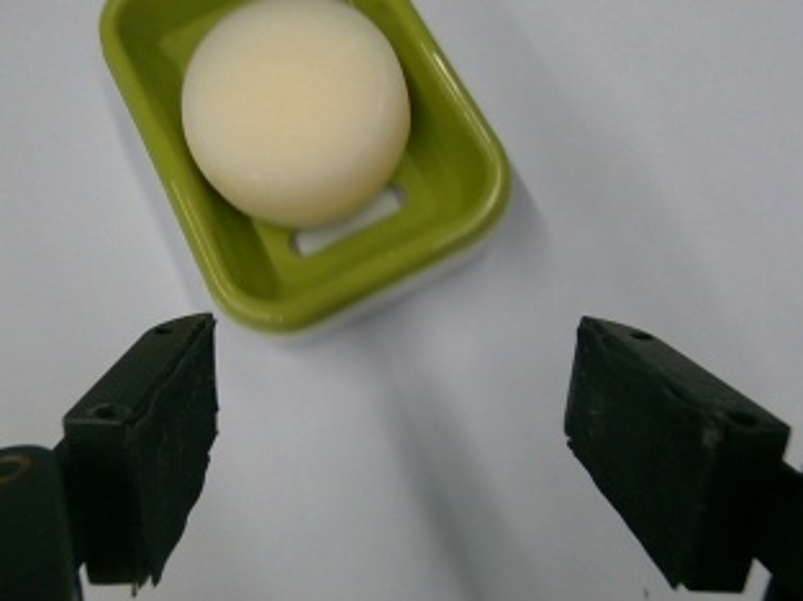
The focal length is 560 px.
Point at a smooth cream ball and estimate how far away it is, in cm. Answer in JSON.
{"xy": [296, 86], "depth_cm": 15.6}
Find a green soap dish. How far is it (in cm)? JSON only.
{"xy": [378, 263], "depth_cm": 15.4}
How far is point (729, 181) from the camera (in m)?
0.190
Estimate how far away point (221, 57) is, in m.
0.159
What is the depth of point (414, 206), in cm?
18.4
